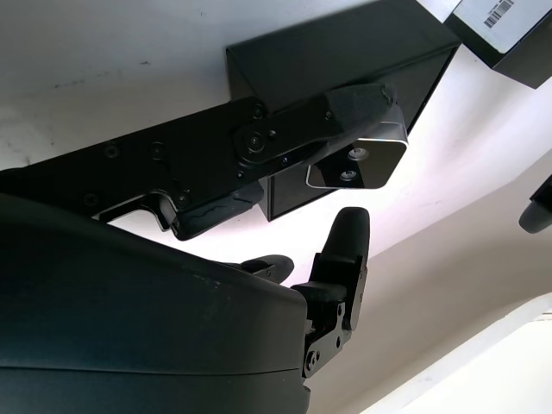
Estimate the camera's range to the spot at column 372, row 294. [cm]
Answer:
101.7
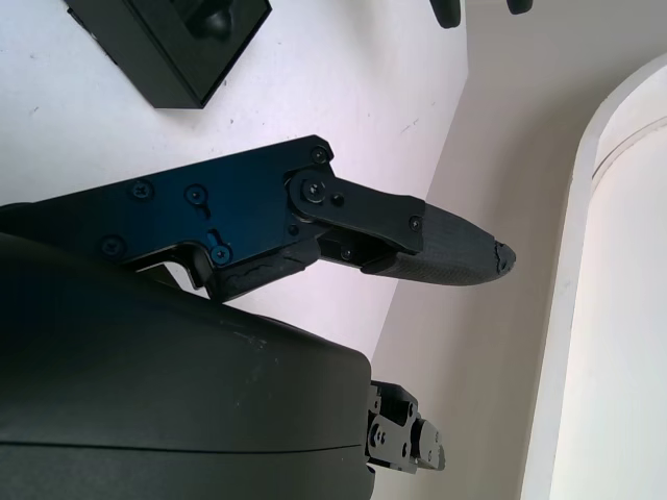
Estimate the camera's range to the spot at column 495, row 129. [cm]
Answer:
121.2
